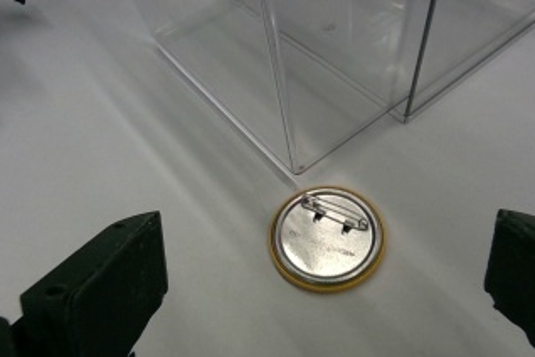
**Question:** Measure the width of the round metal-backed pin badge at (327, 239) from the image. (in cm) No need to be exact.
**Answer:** 4

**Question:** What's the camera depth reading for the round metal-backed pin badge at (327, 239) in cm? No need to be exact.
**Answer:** 14

